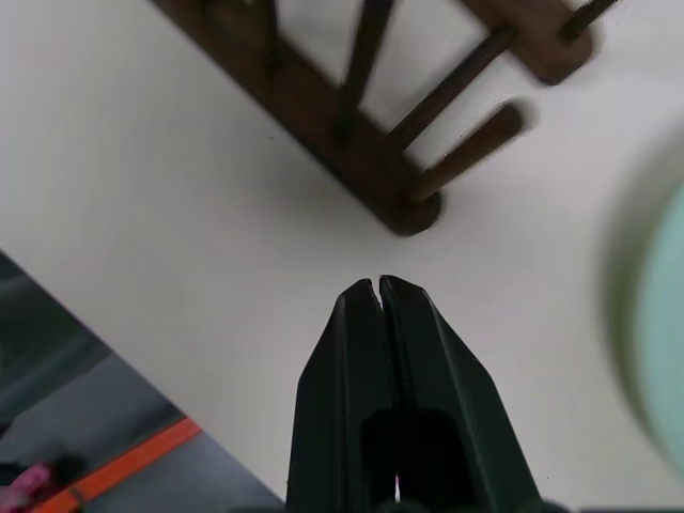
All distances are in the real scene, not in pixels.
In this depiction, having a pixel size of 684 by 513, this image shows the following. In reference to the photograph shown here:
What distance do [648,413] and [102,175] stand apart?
261 millimetres

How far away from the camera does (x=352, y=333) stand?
74 millimetres

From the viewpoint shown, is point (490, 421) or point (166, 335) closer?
point (490, 421)

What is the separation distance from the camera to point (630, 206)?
0.628ft

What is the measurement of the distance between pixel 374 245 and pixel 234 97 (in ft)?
0.287

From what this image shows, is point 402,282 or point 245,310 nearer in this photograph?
point 402,282

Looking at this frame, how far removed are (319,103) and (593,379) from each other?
17.3cm

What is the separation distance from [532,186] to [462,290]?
0.057m

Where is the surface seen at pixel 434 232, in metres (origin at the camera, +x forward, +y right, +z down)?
(0.184, 0.043, -0.011)

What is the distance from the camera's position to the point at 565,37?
0.193 m

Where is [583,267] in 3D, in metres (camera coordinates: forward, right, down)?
(0.189, 0.111, 0.005)

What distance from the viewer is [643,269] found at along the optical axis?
19.0 centimetres

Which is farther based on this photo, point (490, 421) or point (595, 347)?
point (595, 347)

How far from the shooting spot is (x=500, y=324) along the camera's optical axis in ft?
0.611

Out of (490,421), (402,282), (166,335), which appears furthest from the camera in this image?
(166,335)

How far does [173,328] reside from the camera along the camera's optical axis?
6.95 inches

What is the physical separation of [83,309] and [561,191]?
8.44 inches

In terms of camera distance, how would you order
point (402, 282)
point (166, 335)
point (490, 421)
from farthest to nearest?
point (166, 335) → point (402, 282) → point (490, 421)

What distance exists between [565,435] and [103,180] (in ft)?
0.753

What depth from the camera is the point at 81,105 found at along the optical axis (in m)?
0.175

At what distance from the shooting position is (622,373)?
0.618 ft

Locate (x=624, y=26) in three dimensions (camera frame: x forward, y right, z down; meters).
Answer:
(0.195, 0.135, -0.108)

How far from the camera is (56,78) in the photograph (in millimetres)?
175
